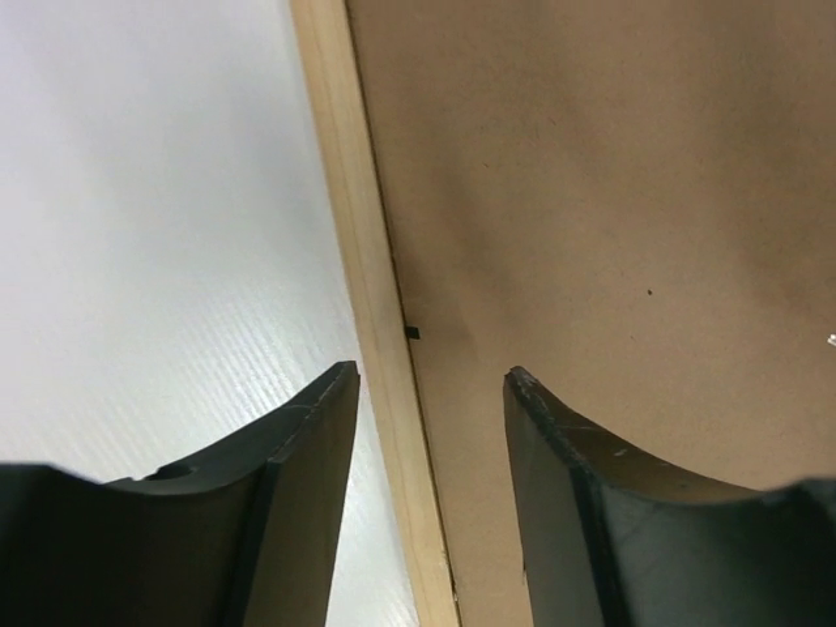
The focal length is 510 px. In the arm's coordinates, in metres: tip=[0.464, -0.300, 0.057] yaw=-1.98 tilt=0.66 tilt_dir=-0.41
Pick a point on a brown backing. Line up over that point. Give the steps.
Brown backing: pixel (608, 173)
Going straight down, the gripper lands at: (429, 351)
Gap right in the picture ≈ 0.057 m
Gap up in the picture ≈ 0.060 m
Picture right, in the arm's axes = (cos(yaw), sin(yaw)) = (cos(-1.98), sin(-1.98)) = (-0.398, -0.917)
Picture up, in the arm's axes = (-sin(yaw), cos(yaw)) = (0.917, -0.398)
Move = gap right · picture right + gap up · picture up = 0.057 · (-0.398, -0.917) + 0.060 · (0.917, -0.398) = (0.032, -0.076) m
New position = tip + move = (0.464, -0.300) + (0.032, -0.076) = (0.496, -0.376) m
Length of the move = √(0.032² + (-0.076)²) = 0.082 m
Already lined up (within 0.02 m)? 0.082 ≥ 0.02, so no
